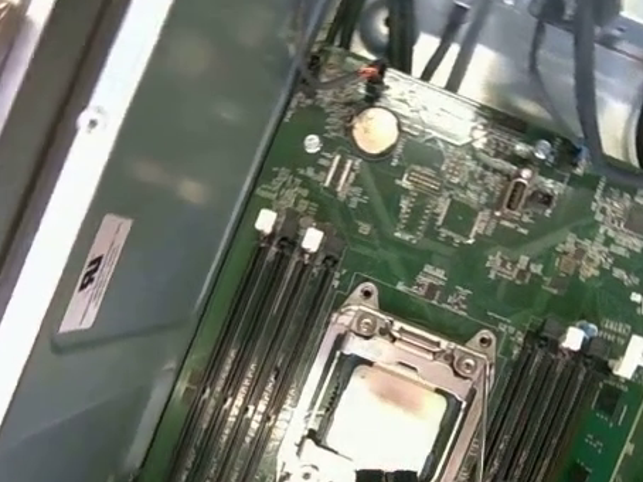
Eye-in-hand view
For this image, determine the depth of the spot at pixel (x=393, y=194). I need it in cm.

24.7 cm.

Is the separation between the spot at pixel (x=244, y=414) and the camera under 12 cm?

No.

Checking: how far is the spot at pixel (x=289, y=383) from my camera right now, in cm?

24.0 cm.

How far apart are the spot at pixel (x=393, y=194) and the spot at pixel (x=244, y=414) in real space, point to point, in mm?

115 mm.

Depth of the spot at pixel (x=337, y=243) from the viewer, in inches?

9.0 in.

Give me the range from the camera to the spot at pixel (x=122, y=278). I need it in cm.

15.5 cm.

